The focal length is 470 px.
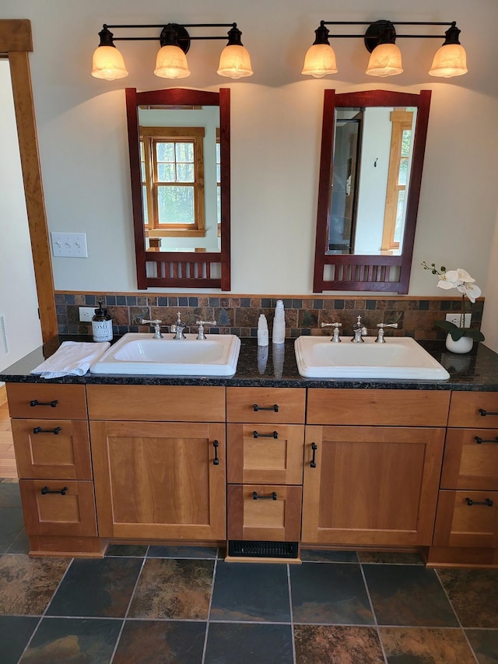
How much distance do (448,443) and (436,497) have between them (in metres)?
0.24

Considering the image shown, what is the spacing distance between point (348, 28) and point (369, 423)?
5.25ft

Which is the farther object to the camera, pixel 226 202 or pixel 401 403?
pixel 226 202

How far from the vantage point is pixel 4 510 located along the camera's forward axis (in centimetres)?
233

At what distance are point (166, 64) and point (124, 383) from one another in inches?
49.0

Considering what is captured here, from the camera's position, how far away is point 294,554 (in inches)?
79.0

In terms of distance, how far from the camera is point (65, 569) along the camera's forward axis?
6.46ft

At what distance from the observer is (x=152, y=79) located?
79.4 inches

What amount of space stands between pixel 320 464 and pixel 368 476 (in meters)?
0.20

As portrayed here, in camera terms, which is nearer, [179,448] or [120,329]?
[179,448]

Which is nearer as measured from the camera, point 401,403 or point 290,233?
point 401,403

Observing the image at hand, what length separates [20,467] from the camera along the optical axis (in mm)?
1902

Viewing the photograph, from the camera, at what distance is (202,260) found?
7.13 ft

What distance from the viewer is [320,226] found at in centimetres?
212

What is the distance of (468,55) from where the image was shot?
1.95 m

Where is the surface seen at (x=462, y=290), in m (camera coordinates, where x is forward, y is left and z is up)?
(2.01, -0.91, 0.18)

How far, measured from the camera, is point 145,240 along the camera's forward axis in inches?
85.2

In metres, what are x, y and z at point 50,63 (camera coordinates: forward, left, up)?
(2.01, 0.85, 1.15)

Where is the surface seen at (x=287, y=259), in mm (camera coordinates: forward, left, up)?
(2195, -180, 338)

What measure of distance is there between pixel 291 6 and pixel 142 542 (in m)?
2.35

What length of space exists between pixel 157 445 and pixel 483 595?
141 centimetres
